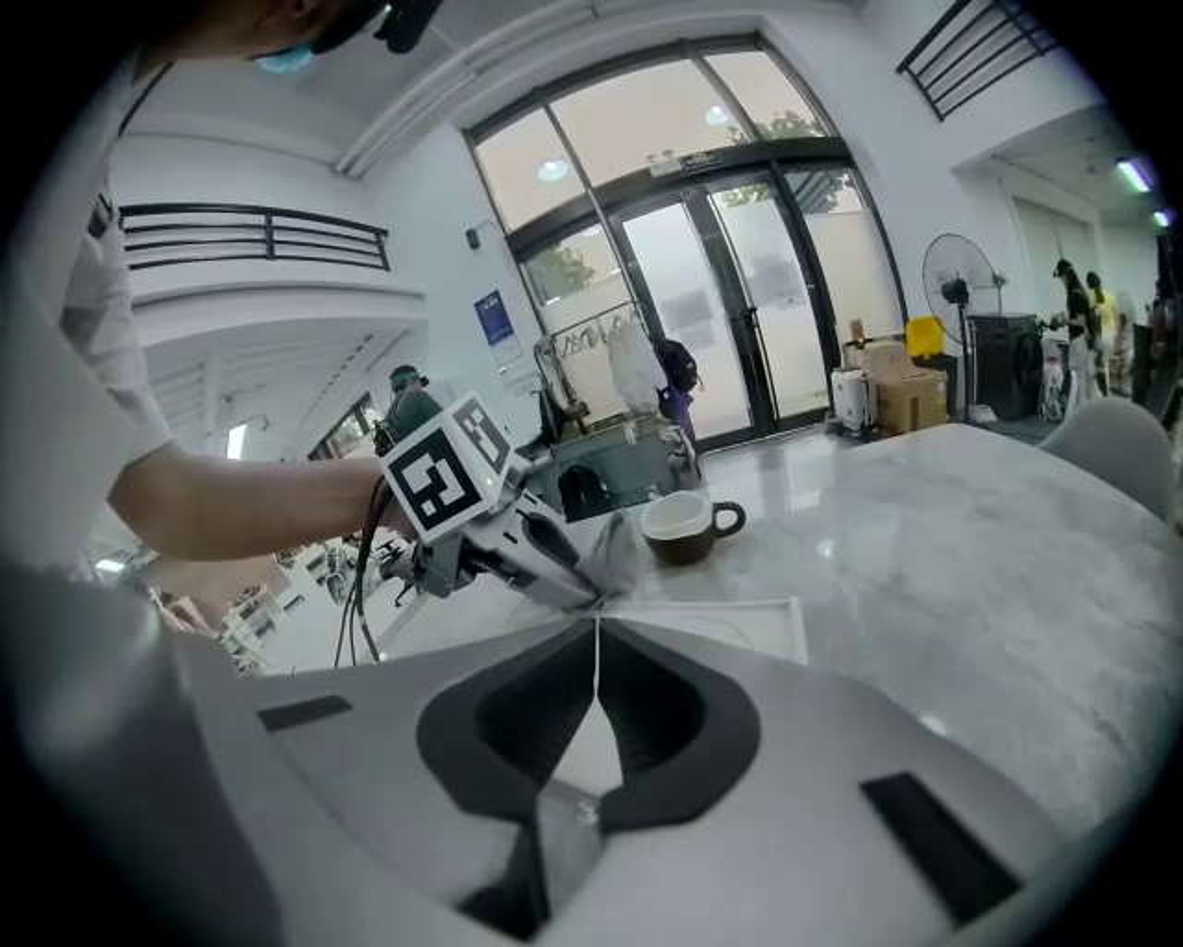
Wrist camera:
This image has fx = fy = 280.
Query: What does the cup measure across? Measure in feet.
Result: 0.3 feet
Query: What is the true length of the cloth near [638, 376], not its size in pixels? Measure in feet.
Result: 2.5 feet
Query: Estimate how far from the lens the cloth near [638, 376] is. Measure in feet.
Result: 7.1 feet
